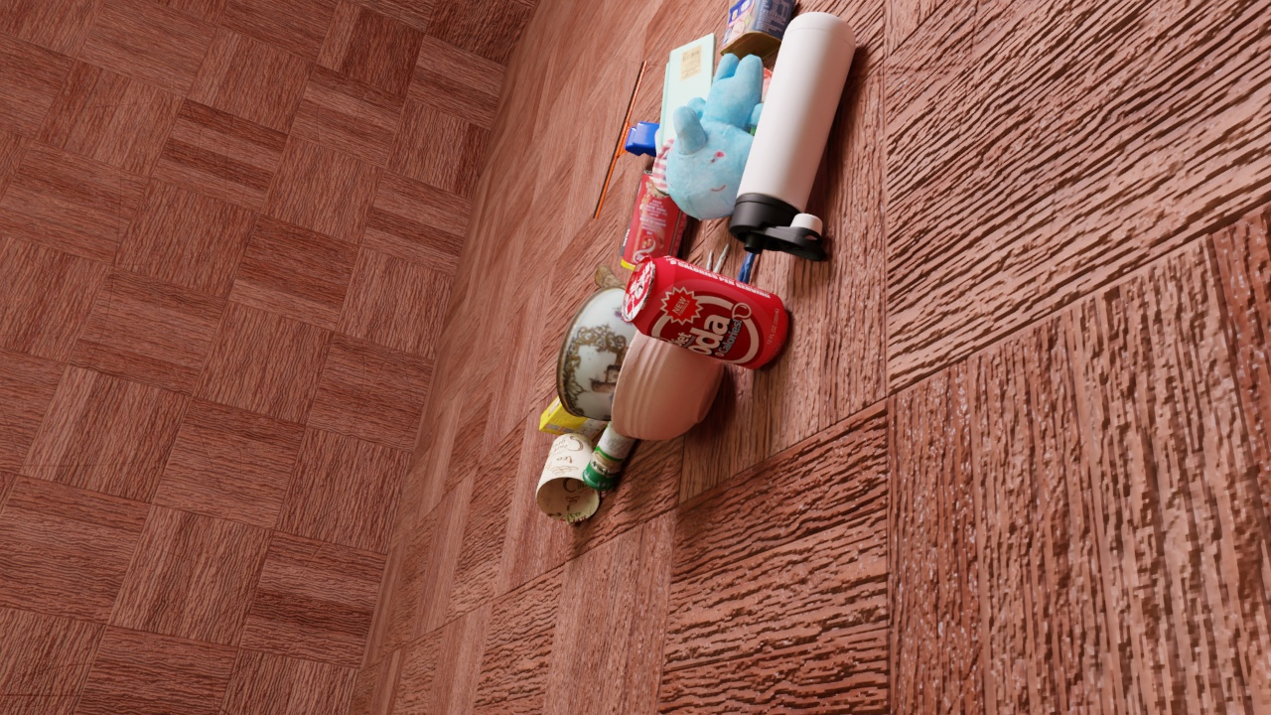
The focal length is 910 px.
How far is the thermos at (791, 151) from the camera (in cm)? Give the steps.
Edges: (808, 12), (775, 250)
Real size across the line of sight ≈ 22.3 cm
Size in the image = √((808 − 775)² + (250 − 12)²) = 240 px
Distance from the camera = focal length × real size ÷ size in the image = 910 × 22.3 ÷ 240 = 84.6 cm
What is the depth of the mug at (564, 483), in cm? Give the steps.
Edges: (568, 433), (569, 524)
Real size across the line of sight ≈ 12.0 cm
Size in the image = √((569 − 568)² + (524 − 433)²) = 91 px
Distance from the camera = focal length × real size ÷ size in the image = 910 × 12.0 ÷ 91 = 120.0 cm
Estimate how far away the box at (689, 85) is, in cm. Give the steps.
Edges: (713, 33), (658, 151)
Real size across the line of sight ≈ 16.6 cm
Size in the image = √((713 − 658)² + (151 − 33)²) = 130 px
Distance from the camera = focal length × real size ÷ size in the image = 910 × 16.6 ÷ 130 = 116.2 cm
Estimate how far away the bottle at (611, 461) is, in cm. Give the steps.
Edges: (620, 435), (592, 488)
Real size across the line of sight ≈ 7.4 cm
Size in the image = √((620 − 592)² + (488 − 435)²) = 60 px
Distance from the camera = focal length × real size ÷ size in the image = 910 × 7.4 ÷ 60 = 112.2 cm
